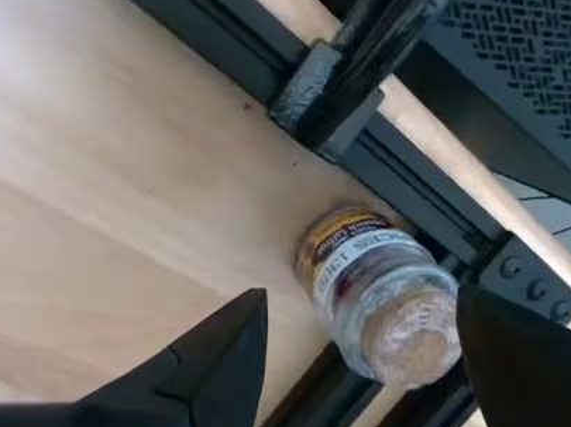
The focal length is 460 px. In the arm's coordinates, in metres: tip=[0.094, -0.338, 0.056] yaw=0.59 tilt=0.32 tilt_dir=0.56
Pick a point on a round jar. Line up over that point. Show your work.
Round jar: pixel (387, 299)
Going straight down, the gripper lands at: (289, 218)
Gap right in the image ≈ 0.015 m
Gap up in the image ≈ -0.009 m
Image right, in the arm's axes = (cos(yaw), sin(yaw)) = (cos(0.59), sin(0.59)) = (0.831, 0.556)
Image up, in the arm's axes = (-sin(yaw), cos(yaw)) = (-0.556, 0.831)
Move = gap right · image right + gap up · image up = 0.015 · (0.831, 0.556) + (-0.009) · (-0.556, 0.831) = (0.017, 0.001) m
Target = tip + move = (0.094, -0.338) + (0.017, 0.001) = (0.111, -0.337) m
Length of the move = √(0.017² + 0.001²) = 0.017 m
Lined up before moving (within 0.02 m)? 0.017 < 0.02, so yes
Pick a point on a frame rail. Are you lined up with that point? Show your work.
Frame rail: pixel (284, 57)
Going straight down, the gripper lands at: (289, 218)
Gap right in the image ≈ -0.007 m
Gap up in the image ≈ 0.055 m
Image right, in the arm's axes = (cos(yaw), sin(yaw)) = (cos(0.59), sin(0.59)) = (0.831, 0.556)
Image up, in the arm's axes = (-sin(yaw), cos(yaw)) = (-0.556, 0.831)
Move = gap right · image right + gap up · image up = -0.007 · (0.831, 0.556) + 0.055 · (-0.556, 0.831) = (-0.036, 0.042) m
Target = tip + move = (0.094, -0.338) + (-0.036, 0.042) = (0.058, -0.296) m
Length of the move = √((-0.036)² + 0.042²) = 0.055 m
Lined up (within 0.02 m)? 0.055 ≥ 0.02, so no
